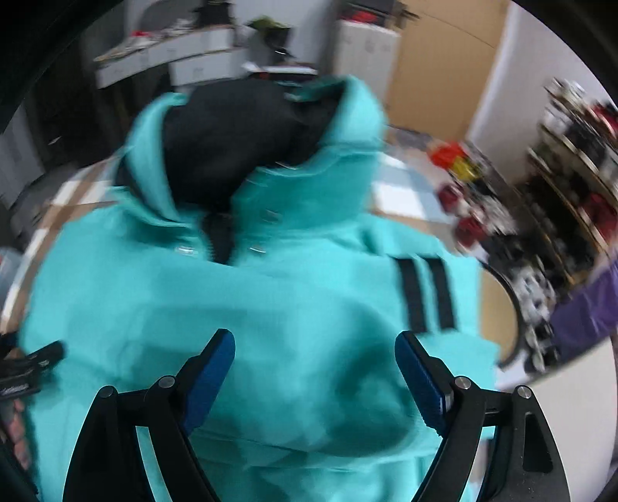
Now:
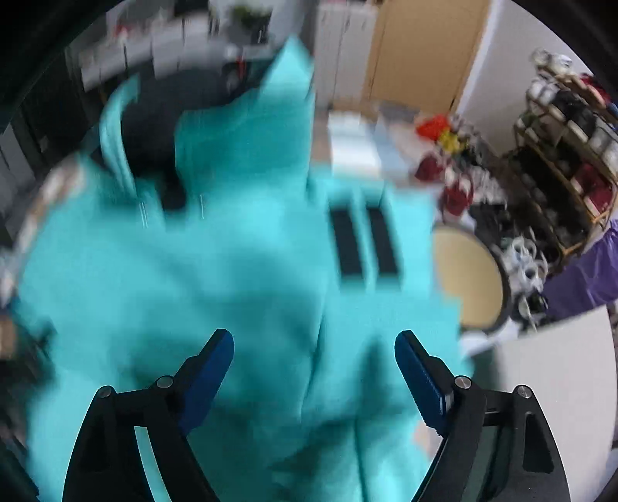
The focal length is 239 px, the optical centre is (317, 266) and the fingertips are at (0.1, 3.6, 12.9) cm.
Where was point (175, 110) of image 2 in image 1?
[224, 139]
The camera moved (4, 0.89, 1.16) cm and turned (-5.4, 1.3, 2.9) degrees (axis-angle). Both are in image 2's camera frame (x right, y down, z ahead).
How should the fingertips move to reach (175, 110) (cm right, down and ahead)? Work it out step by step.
Same point in image 1: (224, 139)
Lens distortion: too large to triangulate
Depth: about 14.1 cm
Right of the camera: about -11.9 cm
Down from the camera: about -13.1 cm
From the fingertips = (right, down, depth) - fingertips = (-11.9, -13.1, 14.1) - (0.1, 3.6, 12.9) = (-12.0, -16.7, 1.2) cm
Would closing now pinch that exact spot? no
